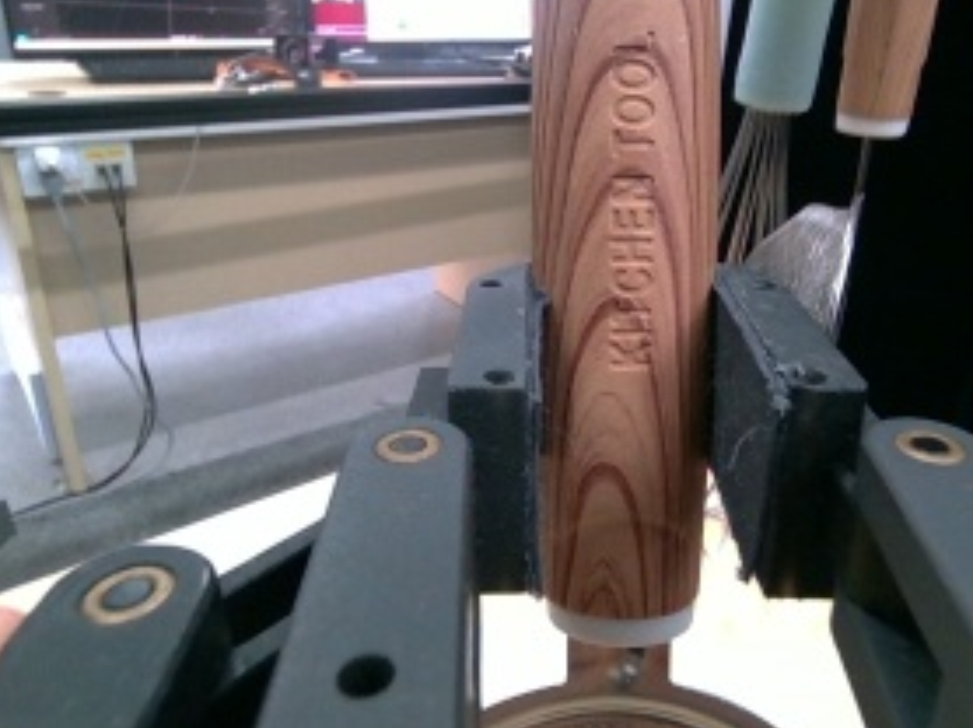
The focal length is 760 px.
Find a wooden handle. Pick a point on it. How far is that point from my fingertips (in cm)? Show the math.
Where the fingertips would meet: at (613, 332), depth: about 11.2 cm
Wooden handle: at (887, 29), depth: about 17.1 cm
Ahead = object depth - fingertip depth = 17.1 - 11.2 = 5.9 cm
Right of the fingertips: about 6.7 cm
Down from the fingertips: about -6.7 cm
Straight-line distance = sqrt(ahead^2 + right^2 + down^2) = sqrt(5.9^2 + 6.7^2 + (-6.7)^2) = 11.2 cm
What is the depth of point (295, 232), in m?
1.590
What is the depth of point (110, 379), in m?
1.469
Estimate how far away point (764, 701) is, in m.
0.379
